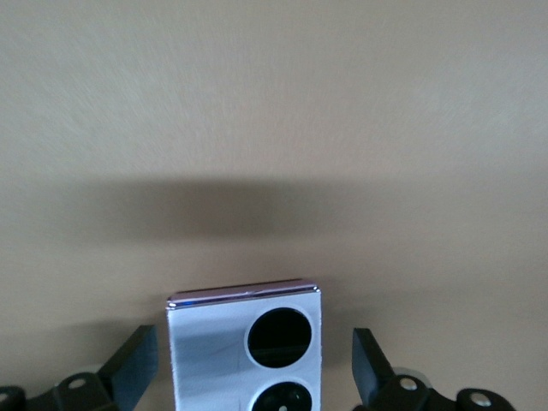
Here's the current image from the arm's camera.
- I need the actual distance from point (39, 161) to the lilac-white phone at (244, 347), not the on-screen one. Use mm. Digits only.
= 119
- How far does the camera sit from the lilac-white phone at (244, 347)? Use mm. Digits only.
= 156
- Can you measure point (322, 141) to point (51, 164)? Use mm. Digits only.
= 119
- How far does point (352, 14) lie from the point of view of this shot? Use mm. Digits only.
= 156
